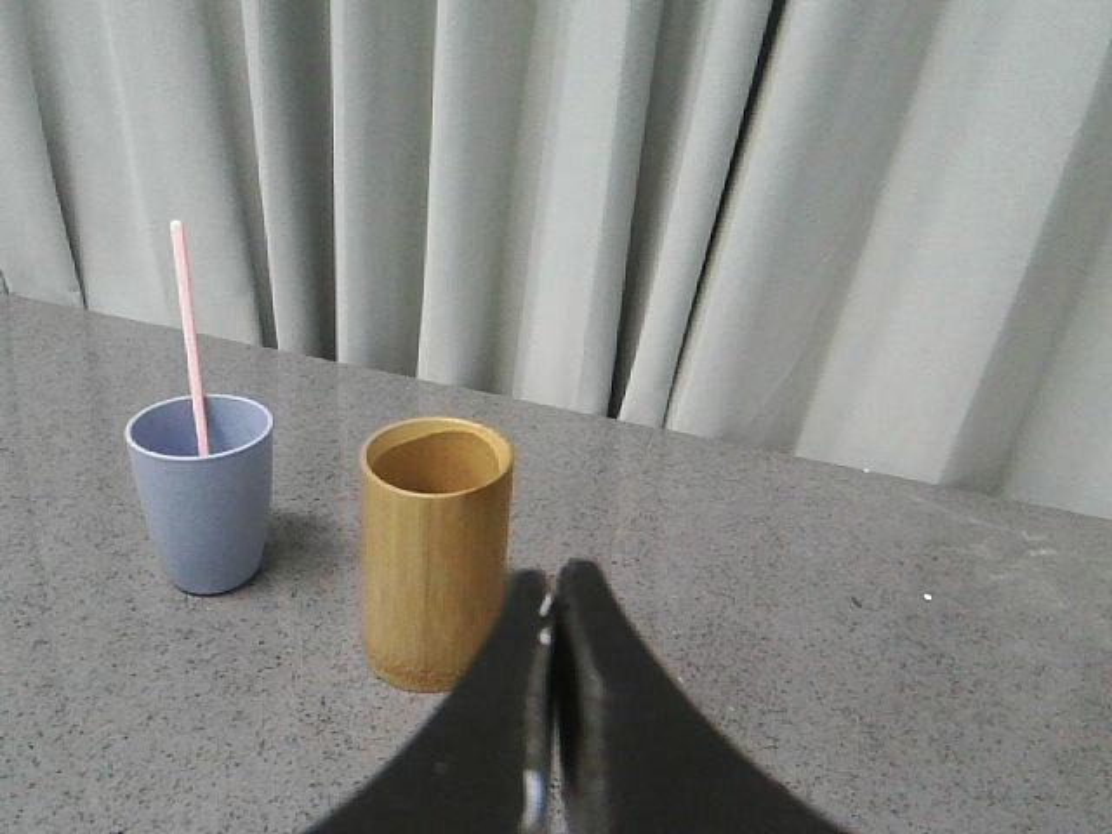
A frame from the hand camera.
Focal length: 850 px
Which side of the bamboo cylinder located at (438, 473) is the blue cup on, left or right? Answer: left
After trading the spots of the blue cup and the bamboo cylinder located at (438, 473), which way would the bamboo cylinder located at (438, 473) have moved in the picture, left or right? Answer: left
